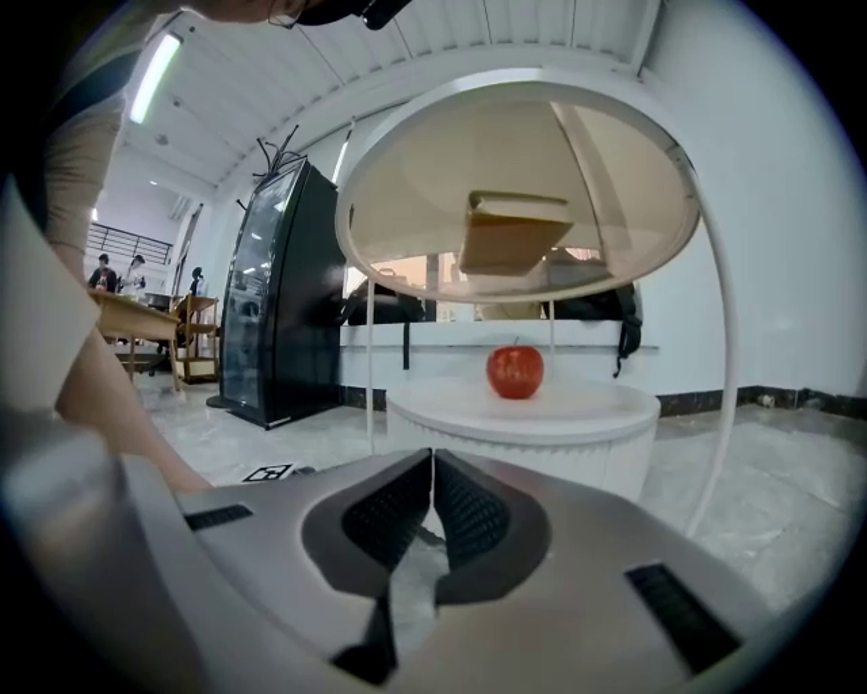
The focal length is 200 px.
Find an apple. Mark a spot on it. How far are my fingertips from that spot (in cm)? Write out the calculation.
Where the fingertips would meet: pixel (422, 443), depth ≈ 10.7 cm
Apple: pixel (516, 368), depth ≈ 24.7 cm
Ahead = object depth - fingertip depth = 24.7 - 10.7 = 14.0 cm
Right of the fingertips ≈ 11.0 cm
Down from the fingertips ≈ -2.7 cm
Total distance = √(ahead² + right² + down²) = √(14.0² + 11.0² + (-2.7)²) = 18.0 cm
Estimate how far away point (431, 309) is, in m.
1.081
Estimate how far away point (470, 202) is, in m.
0.268
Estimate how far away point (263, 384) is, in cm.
57.1
